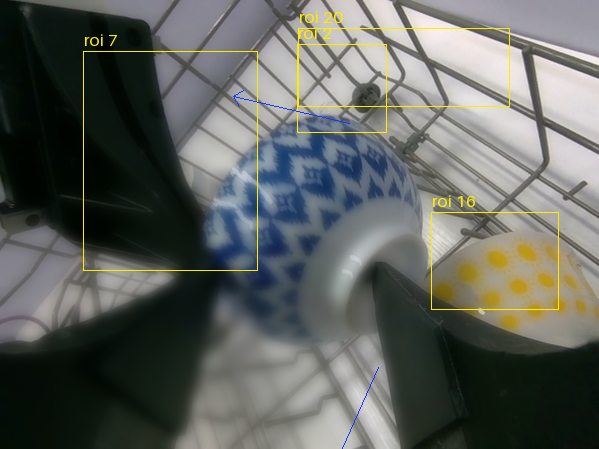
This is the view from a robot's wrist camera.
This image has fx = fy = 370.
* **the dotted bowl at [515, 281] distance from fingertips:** 11.3 cm
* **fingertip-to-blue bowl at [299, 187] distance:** 3.5 cm
